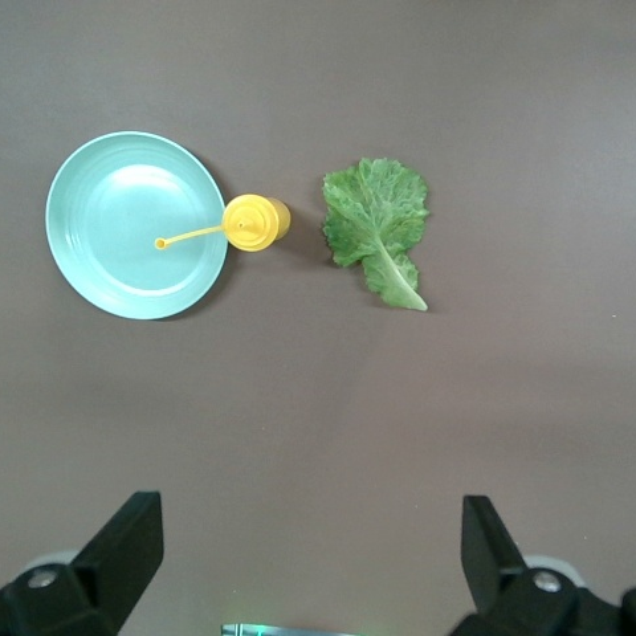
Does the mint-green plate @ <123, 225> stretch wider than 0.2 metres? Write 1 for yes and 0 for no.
0
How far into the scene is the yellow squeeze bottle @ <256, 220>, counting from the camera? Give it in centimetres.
It's roughly 42.0 centimetres from the lens.
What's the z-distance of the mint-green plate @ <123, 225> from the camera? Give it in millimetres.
The mint-green plate @ <123, 225> sits about 566 millimetres away.
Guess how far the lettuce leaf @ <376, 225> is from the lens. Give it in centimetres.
It's about 54.5 centimetres away.
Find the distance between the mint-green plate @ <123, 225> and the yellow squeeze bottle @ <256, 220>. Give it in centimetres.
22.9 centimetres or so.
